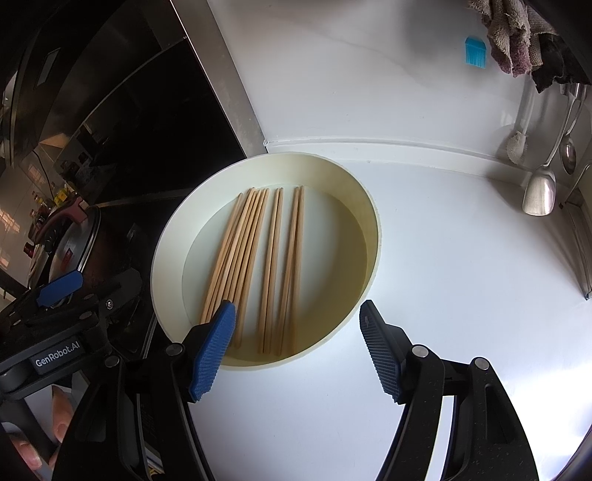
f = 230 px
> Compare pixel <394, 344> with the white counter near <463, 296>: which one is closer to the camera? Return JSON.
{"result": "pixel <394, 344>"}
> How far back from the lens is pixel <331, 350>, in meters? Return JSON.
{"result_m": 0.238}
> Estimate depth: pixel <254, 409>. Answer in meters. Return JSON.
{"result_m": 0.216}
> depth from camera for pixel <289, 229>
Answer in meters. Return JSON.
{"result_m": 0.304}
